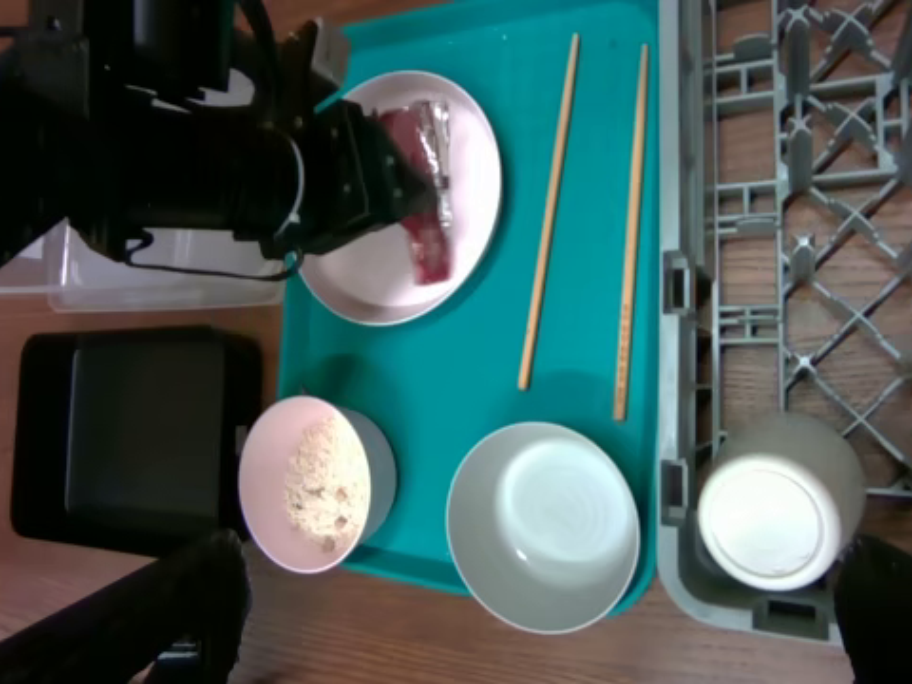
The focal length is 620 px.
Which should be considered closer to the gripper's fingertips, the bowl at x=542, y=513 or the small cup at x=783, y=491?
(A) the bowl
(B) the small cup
B
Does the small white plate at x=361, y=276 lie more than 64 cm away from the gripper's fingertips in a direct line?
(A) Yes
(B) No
B
